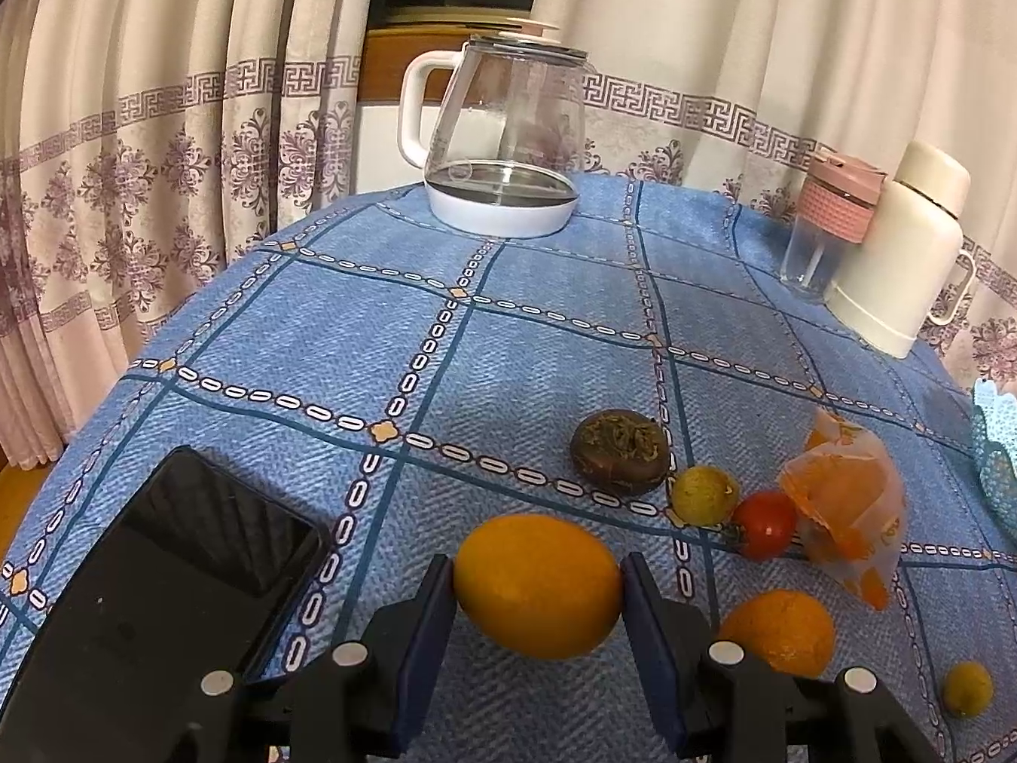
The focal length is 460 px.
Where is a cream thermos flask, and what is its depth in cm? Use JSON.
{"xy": [883, 294], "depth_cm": 37.5}
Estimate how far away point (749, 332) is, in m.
0.316
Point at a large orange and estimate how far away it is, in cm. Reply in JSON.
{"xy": [535, 580], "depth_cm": 10.3}
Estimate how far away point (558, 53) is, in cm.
28.1
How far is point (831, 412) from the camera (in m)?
0.270
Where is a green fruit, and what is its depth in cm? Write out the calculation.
Location: (703, 494)
Opposite edges: (704, 465), (704, 526)
Size in the image = 526 − 465 = 61 px
True size ≈ 2.4 cm
Depth = focal length × true size ÷ size in the image = 460 × 2.4 ÷ 61 = 18.1 cm
